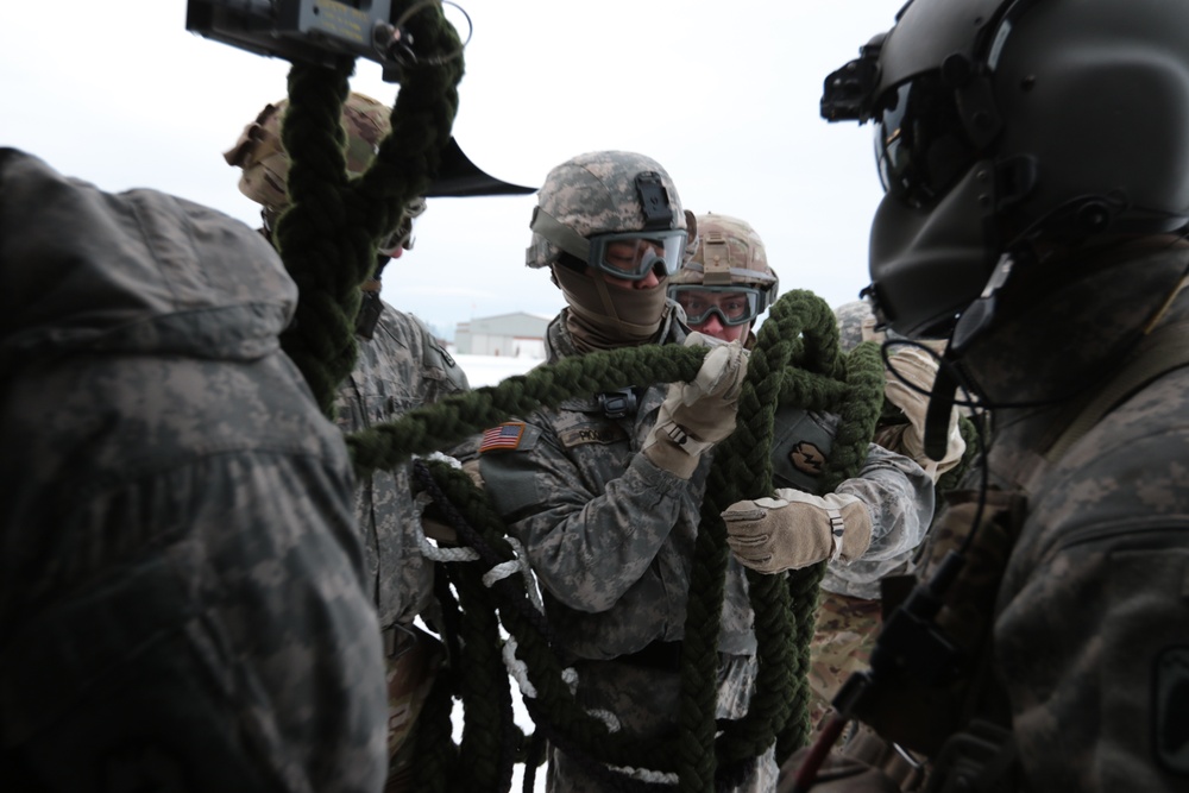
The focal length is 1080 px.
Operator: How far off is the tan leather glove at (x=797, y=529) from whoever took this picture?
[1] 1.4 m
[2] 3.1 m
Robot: 1
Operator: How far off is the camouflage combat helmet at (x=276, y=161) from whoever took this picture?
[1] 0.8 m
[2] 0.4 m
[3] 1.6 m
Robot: 3
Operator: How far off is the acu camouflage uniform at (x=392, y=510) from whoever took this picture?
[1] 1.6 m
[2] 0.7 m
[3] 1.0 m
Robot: 1
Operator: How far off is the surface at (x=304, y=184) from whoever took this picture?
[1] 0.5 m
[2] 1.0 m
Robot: 2
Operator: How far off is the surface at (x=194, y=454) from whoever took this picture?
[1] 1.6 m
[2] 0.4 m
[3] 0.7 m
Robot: 3
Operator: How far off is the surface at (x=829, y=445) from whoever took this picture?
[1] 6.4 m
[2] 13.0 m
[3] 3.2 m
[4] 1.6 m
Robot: 4
